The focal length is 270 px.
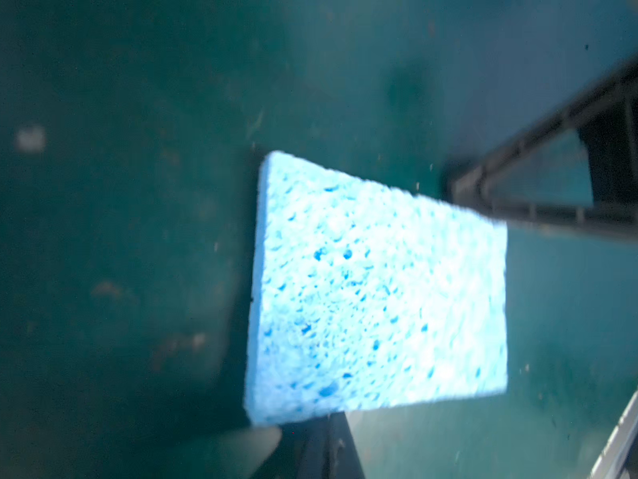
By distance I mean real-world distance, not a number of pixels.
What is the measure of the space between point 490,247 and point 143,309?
0.141 meters

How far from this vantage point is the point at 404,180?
12.0 centimetres

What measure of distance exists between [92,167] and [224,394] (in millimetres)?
69

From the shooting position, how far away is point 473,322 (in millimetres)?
117

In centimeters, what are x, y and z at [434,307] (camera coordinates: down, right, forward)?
(2.7, 4.8, 10.8)

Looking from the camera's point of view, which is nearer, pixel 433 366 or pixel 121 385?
pixel 121 385

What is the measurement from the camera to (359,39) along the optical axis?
117 millimetres

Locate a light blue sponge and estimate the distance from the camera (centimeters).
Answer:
(377, 290), 9.7 centimeters

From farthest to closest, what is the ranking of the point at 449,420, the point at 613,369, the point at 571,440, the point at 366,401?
1. the point at 613,369
2. the point at 571,440
3. the point at 449,420
4. the point at 366,401

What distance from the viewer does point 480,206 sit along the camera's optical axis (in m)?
0.126

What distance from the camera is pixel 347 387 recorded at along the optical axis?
3.48 inches

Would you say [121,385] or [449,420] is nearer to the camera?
[121,385]

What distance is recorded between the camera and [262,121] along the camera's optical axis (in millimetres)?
95

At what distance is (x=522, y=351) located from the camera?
0.148 metres

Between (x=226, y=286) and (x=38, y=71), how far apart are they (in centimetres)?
6.6

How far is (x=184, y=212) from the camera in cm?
8.1

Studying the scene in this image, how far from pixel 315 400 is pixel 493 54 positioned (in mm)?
194

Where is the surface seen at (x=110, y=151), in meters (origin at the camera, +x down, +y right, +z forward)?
(-0.022, -0.055, 0.075)
